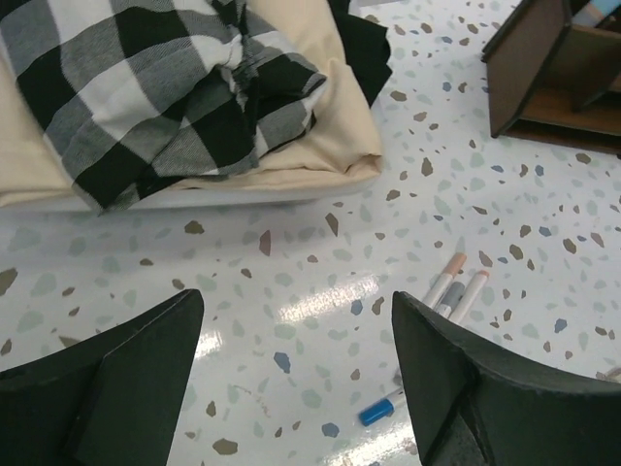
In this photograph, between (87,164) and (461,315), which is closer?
(87,164)

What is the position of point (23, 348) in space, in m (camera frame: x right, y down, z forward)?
(-0.257, 0.098, 0.328)

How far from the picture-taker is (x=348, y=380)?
0.356 metres

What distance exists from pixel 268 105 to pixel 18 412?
9.68 inches

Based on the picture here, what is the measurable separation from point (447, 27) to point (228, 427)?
56.5 cm

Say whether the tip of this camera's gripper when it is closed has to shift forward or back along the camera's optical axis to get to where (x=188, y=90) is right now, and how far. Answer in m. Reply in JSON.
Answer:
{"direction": "forward", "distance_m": 0.079}

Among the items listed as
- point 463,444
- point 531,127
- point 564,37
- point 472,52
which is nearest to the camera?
point 463,444

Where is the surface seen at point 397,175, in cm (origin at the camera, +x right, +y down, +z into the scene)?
(9.3, -7.0, 43.7)

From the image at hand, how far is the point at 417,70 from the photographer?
493 mm

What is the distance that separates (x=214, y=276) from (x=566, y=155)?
1.500ft

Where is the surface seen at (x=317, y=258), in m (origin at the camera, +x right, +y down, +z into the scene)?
(0.001, 0.023, 0.391)

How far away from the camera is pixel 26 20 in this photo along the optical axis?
24.4 cm

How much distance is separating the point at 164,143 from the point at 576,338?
1.457 ft

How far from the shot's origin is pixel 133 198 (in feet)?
0.844

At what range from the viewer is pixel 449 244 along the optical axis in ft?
1.368

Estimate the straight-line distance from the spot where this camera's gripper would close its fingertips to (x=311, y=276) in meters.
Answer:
0.237

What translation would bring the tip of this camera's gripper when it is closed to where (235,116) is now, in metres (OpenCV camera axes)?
(-0.047, -0.104, 0.105)

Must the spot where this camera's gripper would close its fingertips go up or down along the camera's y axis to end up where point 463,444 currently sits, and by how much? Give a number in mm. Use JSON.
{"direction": "down", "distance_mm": 20}

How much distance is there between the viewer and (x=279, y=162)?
0.933ft

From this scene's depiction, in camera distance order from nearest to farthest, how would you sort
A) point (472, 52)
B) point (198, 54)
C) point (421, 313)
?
point (421, 313) → point (198, 54) → point (472, 52)

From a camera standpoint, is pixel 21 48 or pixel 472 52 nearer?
pixel 21 48

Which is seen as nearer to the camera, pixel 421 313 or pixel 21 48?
pixel 421 313

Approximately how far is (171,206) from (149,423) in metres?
0.204

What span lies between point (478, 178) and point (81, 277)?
1.446 ft

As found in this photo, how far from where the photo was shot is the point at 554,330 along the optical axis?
0.401 metres

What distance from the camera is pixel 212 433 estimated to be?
1.071 feet

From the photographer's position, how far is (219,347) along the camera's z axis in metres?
0.350
